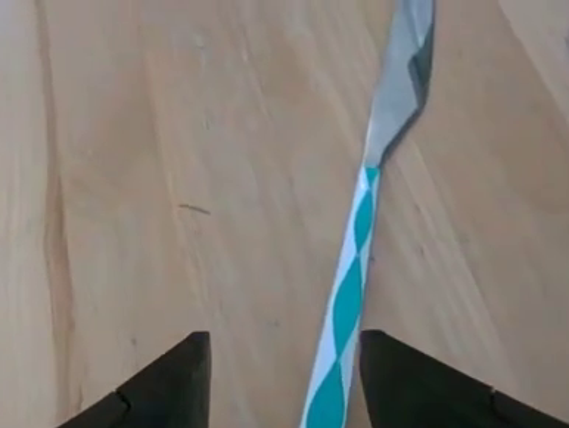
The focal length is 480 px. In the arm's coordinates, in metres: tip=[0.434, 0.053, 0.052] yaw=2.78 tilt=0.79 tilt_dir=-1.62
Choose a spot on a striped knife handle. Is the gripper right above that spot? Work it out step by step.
Striped knife handle: at (332, 399)
Where the gripper would land: (311, 375)
Error right in the image ~ 0.006 m
Error up in the image ~ -0.007 m
Image right, in the arm's axes = (cos(yaw), sin(yaw)) = (cos(2.78), sin(2.78)) = (-0.935, 0.354)
Image up, in the arm's axes = (-sin(yaw), cos(yaw)) = (-0.354, -0.935)
Move = error right * image right + error up * image up = 0.006 * (-0.935, 0.354) + (-0.007) * (-0.354, -0.935) = (-0.003, 0.009) m
Goal = tip + move = (0.434, 0.053) + (-0.003, 0.009) = (0.431, 0.062) m
Distance to move = sqrt((-0.003)**2 + 0.009**2) = 0.009 m
Lined up (within 0.02 m)? 0.009 < 0.02, so yes
